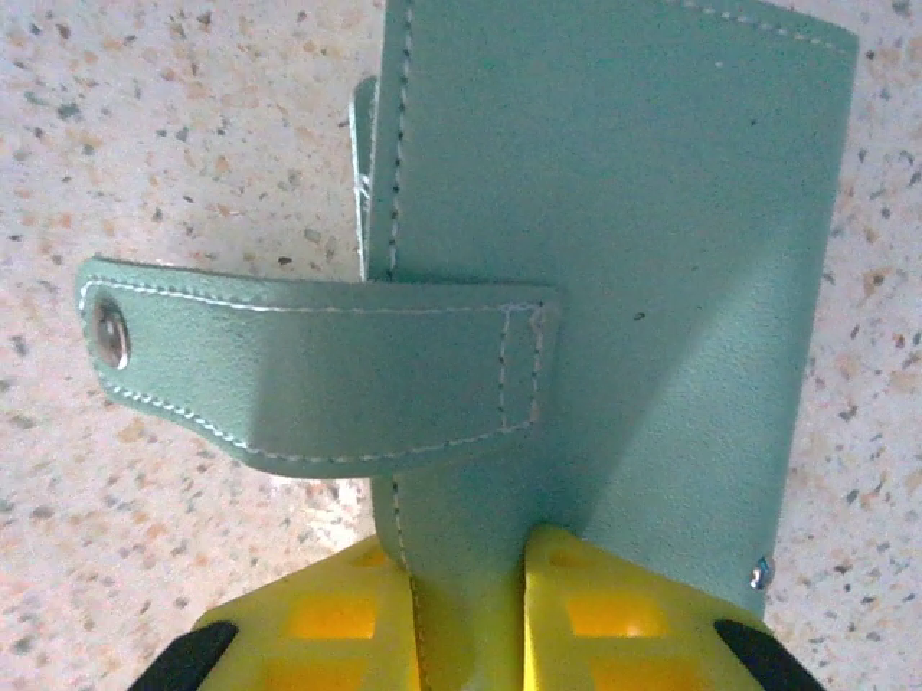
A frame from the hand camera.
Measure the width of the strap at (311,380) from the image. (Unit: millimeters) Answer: roughly 21 millimeters
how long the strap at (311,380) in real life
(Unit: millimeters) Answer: roughly 64 millimeters
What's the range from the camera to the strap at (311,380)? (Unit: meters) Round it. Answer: roughly 0.06 meters
